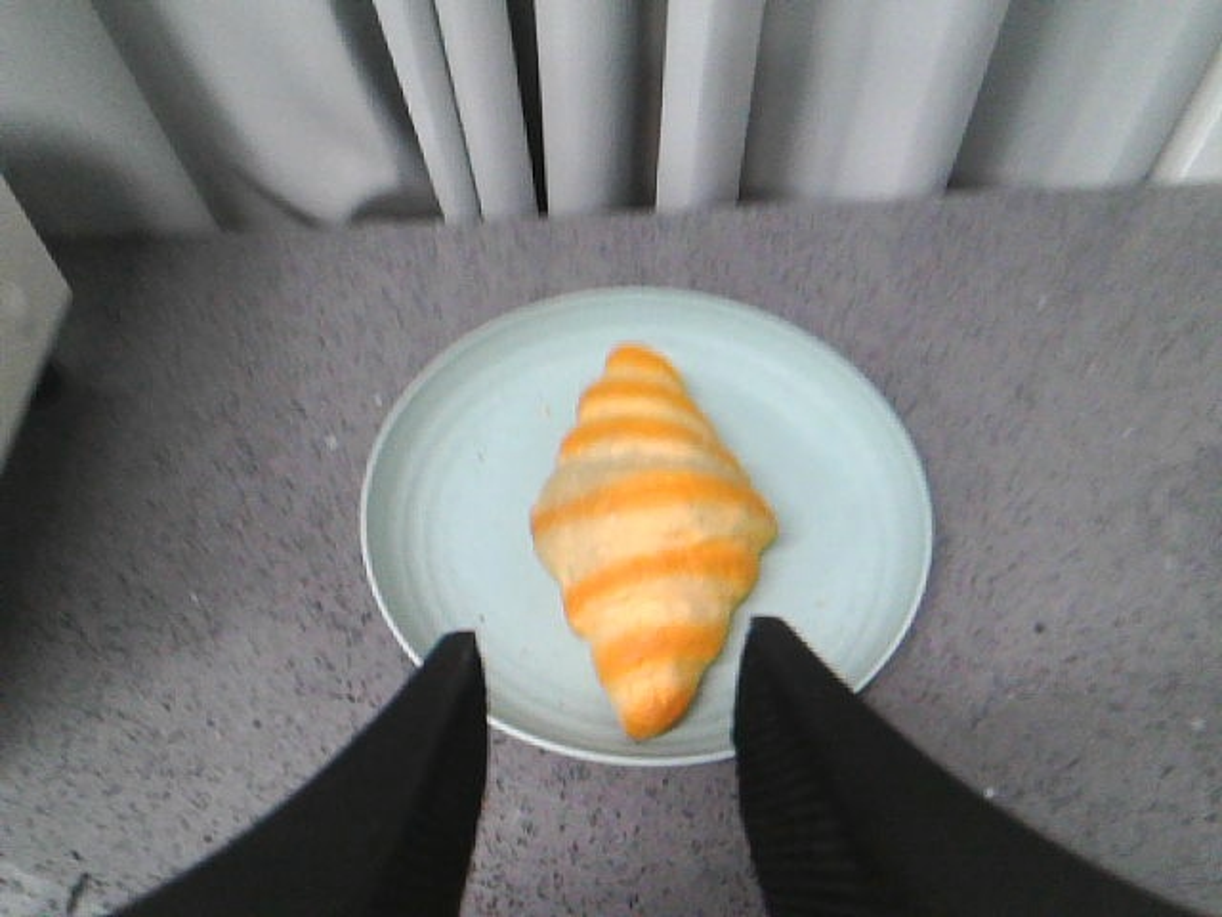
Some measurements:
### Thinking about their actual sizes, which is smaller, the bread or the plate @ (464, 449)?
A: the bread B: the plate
A: the bread

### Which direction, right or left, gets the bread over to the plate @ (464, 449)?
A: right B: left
B: left

